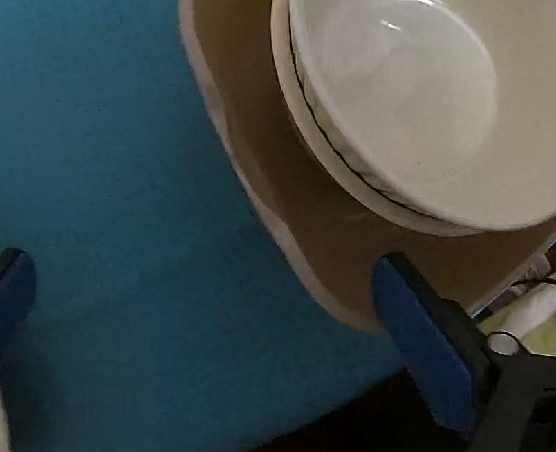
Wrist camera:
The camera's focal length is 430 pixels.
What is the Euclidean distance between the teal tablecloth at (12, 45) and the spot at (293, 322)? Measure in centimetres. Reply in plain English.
The teal tablecloth at (12, 45) and the spot at (293, 322) are 17.7 centimetres apart.

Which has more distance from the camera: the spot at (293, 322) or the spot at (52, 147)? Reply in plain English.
For the spot at (52, 147) versus the spot at (293, 322), the deeper object is the spot at (293, 322).

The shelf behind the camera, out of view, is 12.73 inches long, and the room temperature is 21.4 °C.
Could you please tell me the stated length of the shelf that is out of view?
The shelf's stated length is 12.73 inches.

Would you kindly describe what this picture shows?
A close view from above shows a shiny, pale round bowl resting on something brown with a wavy rim, over a plain blue surface, with dark blue and black gripper parts intruding at the sides.

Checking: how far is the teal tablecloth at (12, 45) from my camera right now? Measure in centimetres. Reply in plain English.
The distance between the lens and the teal tablecloth at (12, 45) is 15.1 centimetres.

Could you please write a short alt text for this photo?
Cream-coloured dishware on a brown wavy-edged piece above a blue surface, with gripper fingers at the edges.

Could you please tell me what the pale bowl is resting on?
The pale bowl is on a brown piece with a wavy edge.

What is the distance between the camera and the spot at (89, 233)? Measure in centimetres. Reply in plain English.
The depth at the spot at (89, 233) is 16.3 centimetres.

